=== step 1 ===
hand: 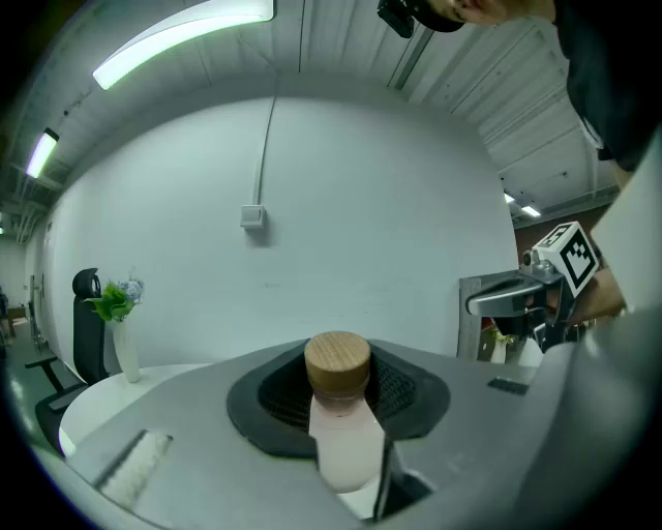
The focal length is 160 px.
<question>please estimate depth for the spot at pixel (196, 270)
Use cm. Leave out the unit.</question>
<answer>51.2</answer>
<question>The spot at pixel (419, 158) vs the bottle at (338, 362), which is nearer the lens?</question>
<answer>bottle at (338, 362)</answer>
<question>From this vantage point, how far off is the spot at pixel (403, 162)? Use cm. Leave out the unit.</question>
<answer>70.3</answer>
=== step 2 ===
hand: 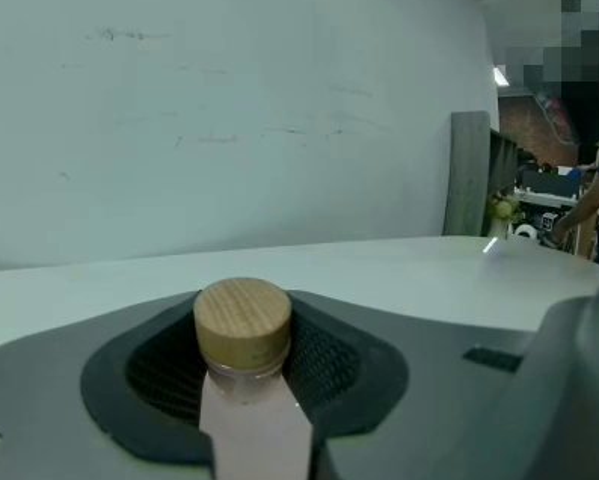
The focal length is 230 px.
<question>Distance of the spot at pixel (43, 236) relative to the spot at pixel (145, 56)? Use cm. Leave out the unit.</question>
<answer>27.7</answer>
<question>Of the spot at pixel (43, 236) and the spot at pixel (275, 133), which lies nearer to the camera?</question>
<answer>spot at pixel (43, 236)</answer>
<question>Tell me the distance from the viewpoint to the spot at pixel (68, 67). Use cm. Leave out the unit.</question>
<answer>12.4</answer>
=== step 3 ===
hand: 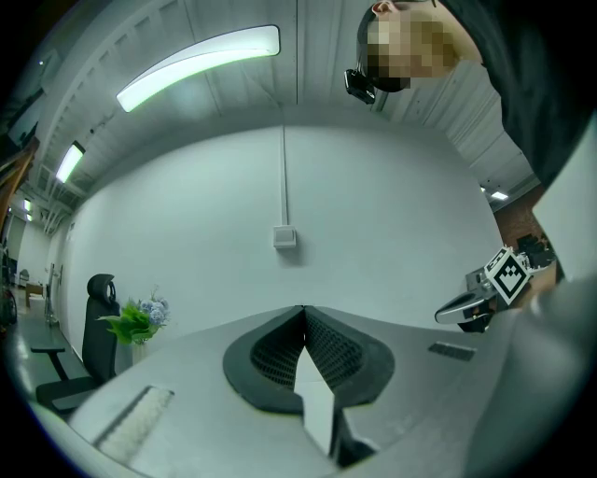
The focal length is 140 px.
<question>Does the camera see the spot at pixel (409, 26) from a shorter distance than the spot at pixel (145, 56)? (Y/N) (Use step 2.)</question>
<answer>N.</answer>
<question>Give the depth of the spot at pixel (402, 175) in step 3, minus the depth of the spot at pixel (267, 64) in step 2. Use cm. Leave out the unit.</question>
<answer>40.2</answer>
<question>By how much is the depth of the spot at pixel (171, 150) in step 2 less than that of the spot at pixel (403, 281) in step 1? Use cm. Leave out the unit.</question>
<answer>40.2</answer>
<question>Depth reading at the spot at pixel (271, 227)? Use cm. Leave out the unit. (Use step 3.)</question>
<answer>57.9</answer>
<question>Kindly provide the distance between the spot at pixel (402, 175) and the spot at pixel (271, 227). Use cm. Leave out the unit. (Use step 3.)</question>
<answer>79.8</answer>
